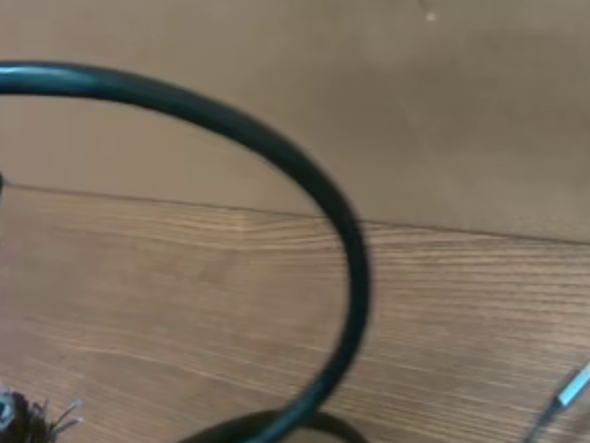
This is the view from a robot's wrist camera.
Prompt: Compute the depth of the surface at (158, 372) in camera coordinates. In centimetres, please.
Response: Roughly 61.7 centimetres.

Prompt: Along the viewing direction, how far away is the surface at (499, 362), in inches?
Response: Roughly 18.0 inches.

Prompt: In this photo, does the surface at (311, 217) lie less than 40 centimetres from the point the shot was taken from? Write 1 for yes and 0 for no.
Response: 0

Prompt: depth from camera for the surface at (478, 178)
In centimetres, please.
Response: Roughly 45.9 centimetres.

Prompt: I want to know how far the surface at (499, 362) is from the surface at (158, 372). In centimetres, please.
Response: Roughly 31.1 centimetres.

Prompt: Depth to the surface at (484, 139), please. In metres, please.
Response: Roughly 0.420 metres.

